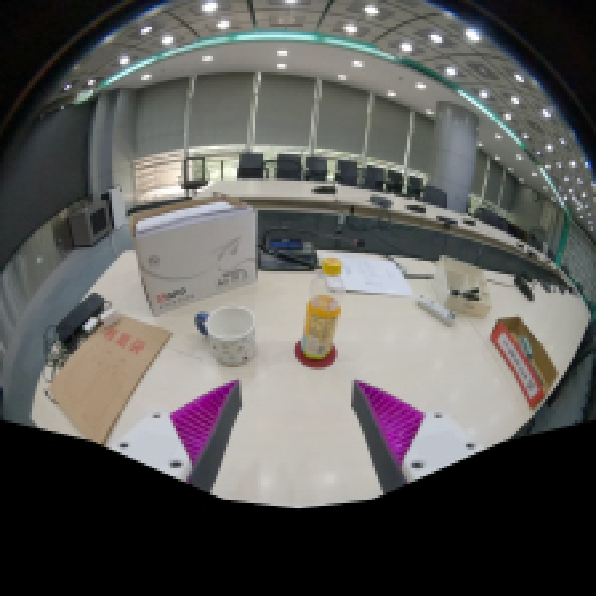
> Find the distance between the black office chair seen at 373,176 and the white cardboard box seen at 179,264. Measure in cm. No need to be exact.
531
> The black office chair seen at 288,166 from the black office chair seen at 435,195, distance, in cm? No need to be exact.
281
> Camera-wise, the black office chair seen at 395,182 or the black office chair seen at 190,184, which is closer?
black office chair seen at 190,184
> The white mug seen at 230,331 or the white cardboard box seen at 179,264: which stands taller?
white cardboard box
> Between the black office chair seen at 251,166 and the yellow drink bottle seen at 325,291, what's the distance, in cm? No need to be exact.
456
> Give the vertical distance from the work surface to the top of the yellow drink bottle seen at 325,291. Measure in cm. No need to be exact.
21
